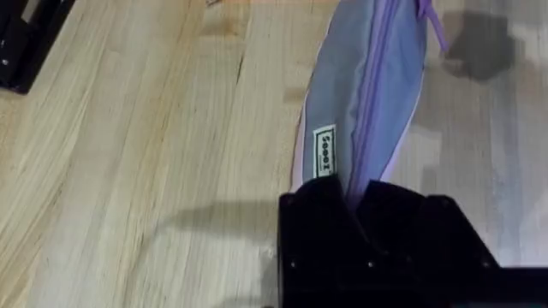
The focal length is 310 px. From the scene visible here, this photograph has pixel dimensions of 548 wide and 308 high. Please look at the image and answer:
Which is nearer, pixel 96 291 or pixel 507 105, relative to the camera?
pixel 96 291

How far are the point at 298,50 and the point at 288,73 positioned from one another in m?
0.025

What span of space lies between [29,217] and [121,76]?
0.485 feet

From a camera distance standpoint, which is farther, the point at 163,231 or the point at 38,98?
the point at 38,98

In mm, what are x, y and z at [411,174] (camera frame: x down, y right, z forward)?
(14, 119, 265)

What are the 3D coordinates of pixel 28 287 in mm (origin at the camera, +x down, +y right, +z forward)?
(107, -198, 254)

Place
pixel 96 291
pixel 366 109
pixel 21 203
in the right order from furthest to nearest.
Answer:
pixel 21 203 → pixel 96 291 → pixel 366 109

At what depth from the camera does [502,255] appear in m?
0.246

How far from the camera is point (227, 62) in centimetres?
29.8

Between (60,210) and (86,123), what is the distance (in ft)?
0.264

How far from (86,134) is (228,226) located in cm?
15.7

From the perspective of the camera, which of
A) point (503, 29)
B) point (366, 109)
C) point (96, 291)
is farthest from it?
point (503, 29)

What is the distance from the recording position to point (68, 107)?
0.293 meters

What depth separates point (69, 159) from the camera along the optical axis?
0.920 feet

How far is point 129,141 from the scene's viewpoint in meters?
0.282

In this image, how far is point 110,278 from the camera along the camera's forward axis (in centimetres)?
25.3

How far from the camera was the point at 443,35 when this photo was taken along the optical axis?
0.967 feet

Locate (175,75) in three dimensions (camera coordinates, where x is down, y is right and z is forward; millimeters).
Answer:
(-78, -91, 297)

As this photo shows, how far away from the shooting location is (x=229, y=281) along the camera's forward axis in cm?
24.9

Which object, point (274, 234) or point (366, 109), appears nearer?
point (366, 109)

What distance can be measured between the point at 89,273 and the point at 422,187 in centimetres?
28.4

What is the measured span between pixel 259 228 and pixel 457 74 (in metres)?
0.227

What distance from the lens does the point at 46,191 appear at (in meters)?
0.274
